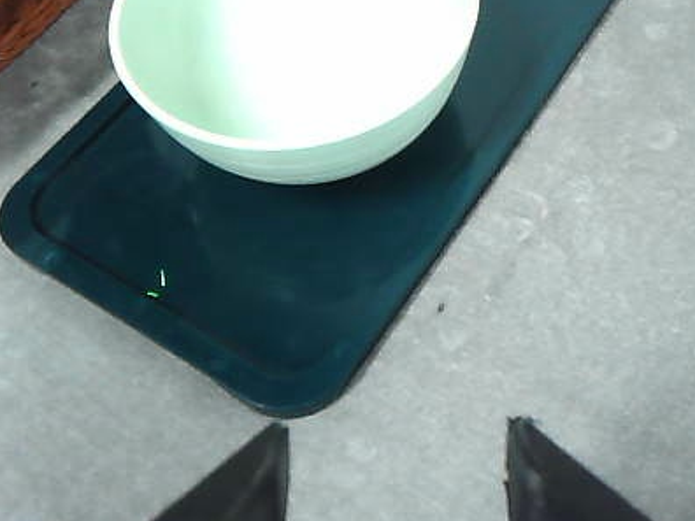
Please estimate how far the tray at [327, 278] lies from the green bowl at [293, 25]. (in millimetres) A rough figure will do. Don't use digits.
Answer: one hundred fifteen millimetres
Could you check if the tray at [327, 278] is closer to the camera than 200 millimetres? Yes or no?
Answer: no
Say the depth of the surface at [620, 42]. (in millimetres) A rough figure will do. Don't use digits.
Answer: three hundred forty-three millimetres
